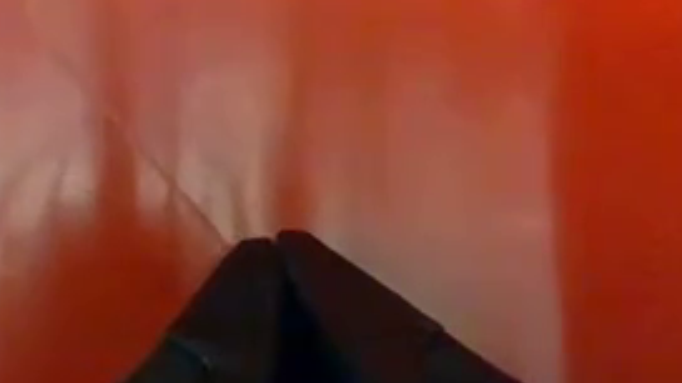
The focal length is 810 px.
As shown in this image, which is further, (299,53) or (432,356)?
(299,53)

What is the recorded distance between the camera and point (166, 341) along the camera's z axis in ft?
0.235

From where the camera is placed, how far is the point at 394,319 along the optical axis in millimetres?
79

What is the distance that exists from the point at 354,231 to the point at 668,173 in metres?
0.050

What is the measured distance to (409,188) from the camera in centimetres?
12.3

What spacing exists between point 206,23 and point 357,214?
3.6 centimetres

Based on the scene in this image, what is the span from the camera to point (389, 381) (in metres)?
0.067

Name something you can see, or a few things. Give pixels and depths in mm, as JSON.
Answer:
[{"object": "red floor", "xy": [653, 46], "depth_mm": 136}]

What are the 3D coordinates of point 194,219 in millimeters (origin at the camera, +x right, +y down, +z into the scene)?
(-21, 4, 116)

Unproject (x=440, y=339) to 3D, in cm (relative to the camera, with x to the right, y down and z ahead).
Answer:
(0.8, 1.3, 7.6)

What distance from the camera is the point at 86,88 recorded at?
11.5cm

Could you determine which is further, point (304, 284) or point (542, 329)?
point (542, 329)

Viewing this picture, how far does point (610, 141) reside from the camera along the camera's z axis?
13.2cm

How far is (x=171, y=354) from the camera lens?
0.069m

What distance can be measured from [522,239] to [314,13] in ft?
0.150

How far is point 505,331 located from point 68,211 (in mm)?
65

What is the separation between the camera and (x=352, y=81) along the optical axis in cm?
12.4
